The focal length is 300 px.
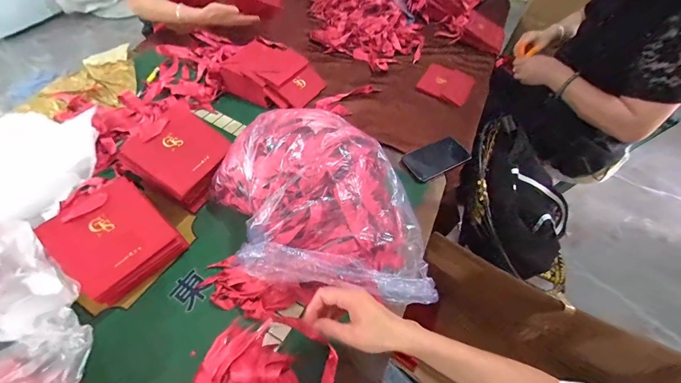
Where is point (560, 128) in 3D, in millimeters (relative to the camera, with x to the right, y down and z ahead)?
(661, -189, 913)

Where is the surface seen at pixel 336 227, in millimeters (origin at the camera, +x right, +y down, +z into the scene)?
(-7, 61, 514)

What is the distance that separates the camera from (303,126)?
0.537m

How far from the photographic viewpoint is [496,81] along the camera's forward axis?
102.1 cm

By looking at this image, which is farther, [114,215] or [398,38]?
[398,38]

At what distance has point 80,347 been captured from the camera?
1.298 ft

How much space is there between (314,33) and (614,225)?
1.366 meters

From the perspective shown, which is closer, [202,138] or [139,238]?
[139,238]

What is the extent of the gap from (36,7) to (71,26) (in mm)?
143

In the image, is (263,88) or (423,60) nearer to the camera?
(263,88)

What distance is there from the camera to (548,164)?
93.2 cm

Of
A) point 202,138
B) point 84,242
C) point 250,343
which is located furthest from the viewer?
point 202,138

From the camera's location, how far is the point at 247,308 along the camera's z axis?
0.494 m

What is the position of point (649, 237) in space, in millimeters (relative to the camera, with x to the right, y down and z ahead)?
(1234, 184, 1213)

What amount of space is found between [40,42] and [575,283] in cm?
268.0

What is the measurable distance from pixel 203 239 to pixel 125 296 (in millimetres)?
145

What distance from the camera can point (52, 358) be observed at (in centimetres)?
39.0

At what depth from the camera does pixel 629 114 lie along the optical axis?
695 mm

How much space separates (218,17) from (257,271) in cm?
75.4

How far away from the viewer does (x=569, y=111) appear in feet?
2.683

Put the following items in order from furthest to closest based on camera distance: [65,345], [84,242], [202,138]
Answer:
[202,138], [84,242], [65,345]

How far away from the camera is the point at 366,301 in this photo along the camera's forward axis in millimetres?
381

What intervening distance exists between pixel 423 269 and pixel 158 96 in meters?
0.718
